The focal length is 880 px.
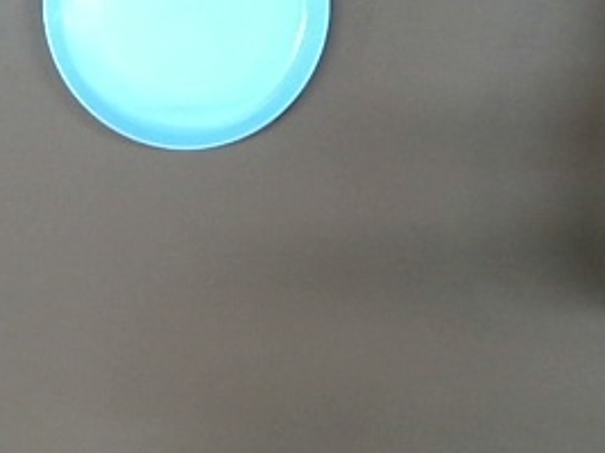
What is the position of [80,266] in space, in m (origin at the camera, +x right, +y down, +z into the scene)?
(-0.156, 0.028, 0.606)

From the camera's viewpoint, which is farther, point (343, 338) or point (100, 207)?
point (343, 338)

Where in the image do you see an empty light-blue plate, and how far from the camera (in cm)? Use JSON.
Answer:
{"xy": [186, 3], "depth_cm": 57.1}

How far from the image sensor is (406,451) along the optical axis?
666mm

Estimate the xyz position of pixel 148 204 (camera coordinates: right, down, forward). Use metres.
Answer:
(-0.107, -0.015, 0.602)

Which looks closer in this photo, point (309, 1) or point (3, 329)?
point (309, 1)

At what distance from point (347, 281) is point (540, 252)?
13.7 cm

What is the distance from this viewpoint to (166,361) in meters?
0.629

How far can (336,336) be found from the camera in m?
0.640

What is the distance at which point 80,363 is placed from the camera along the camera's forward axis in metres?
0.622

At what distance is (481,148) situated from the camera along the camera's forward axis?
0.622 meters

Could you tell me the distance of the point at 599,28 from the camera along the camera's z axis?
0.613m

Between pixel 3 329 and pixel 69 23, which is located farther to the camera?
pixel 3 329

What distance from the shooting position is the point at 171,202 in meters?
0.604

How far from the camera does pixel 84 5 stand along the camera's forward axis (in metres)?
0.562

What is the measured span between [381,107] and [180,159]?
0.466ft

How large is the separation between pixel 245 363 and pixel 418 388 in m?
0.126

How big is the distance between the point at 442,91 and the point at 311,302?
6.78 inches
